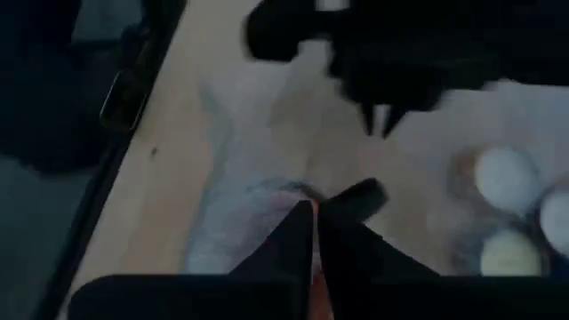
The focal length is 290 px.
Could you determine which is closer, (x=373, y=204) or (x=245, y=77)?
(x=373, y=204)

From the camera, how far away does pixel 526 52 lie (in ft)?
0.46

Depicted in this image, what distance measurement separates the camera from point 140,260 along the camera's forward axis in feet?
0.84

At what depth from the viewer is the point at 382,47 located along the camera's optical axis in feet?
0.37

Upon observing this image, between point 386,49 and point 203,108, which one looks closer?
point 386,49

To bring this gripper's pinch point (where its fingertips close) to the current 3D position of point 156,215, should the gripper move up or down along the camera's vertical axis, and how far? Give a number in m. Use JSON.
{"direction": "down", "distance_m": 0.031}

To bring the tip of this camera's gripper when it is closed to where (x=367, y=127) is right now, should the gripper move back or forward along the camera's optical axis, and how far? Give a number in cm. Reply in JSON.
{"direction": "forward", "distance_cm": 12.5}

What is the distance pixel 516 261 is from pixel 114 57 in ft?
1.22

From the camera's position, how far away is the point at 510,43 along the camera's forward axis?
0.456 feet

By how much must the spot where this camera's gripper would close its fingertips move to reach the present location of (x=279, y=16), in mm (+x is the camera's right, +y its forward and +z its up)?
(-14, 64, 106)

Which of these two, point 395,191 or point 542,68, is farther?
point 395,191

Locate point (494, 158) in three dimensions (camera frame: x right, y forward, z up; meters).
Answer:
(0.181, 0.247, 0.002)

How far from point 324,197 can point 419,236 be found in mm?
95

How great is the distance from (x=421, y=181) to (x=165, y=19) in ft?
0.97

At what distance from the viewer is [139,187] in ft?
0.86

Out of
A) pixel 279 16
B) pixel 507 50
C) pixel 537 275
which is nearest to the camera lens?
pixel 507 50

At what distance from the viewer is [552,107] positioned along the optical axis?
0.29m

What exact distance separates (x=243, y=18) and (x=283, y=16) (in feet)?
0.44

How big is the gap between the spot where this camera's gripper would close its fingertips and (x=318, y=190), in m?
0.16

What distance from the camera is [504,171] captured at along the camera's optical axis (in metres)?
0.24

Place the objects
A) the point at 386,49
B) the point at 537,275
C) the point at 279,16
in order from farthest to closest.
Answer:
the point at 537,275
the point at 279,16
the point at 386,49

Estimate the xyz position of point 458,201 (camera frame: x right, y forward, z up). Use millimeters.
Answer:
(164, 272, -38)

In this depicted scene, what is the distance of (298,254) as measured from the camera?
63mm

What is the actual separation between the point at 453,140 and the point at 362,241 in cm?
25.8

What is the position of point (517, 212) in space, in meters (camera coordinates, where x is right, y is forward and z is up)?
(0.197, 0.241, -0.044)

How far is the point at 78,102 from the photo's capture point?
0.22 metres

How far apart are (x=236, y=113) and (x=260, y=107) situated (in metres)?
0.02
